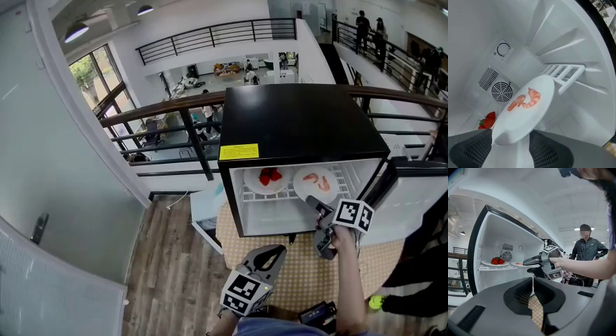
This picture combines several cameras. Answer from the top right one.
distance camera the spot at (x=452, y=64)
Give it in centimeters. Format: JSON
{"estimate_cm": 10.2}
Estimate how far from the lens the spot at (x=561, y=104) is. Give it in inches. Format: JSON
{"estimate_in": 11.8}
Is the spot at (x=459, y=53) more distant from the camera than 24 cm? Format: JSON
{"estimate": false}
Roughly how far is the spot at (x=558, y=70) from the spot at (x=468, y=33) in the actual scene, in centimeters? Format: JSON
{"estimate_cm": 19.6}
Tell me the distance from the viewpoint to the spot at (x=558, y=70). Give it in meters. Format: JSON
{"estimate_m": 0.152}
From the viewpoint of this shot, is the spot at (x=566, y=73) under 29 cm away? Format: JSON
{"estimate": true}
